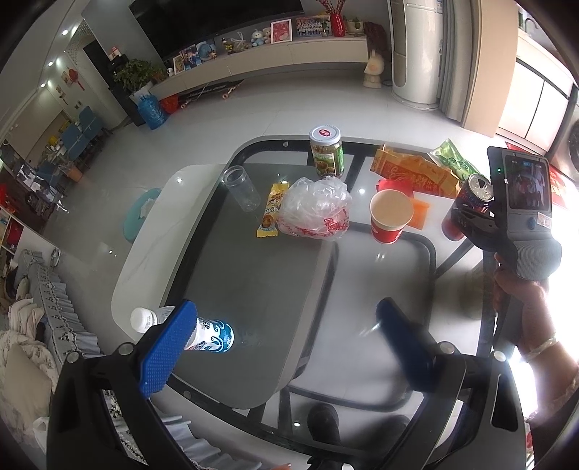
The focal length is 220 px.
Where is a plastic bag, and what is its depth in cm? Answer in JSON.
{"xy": [314, 209], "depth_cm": 35.7}
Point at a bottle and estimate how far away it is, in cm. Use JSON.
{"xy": [212, 335], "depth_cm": 31.1}
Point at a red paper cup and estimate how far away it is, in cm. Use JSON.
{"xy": [391, 206], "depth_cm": 32.1}
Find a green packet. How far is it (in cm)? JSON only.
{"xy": [445, 156], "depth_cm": 40.7}
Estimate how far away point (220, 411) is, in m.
0.32
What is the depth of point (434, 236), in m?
0.78
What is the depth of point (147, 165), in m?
1.73
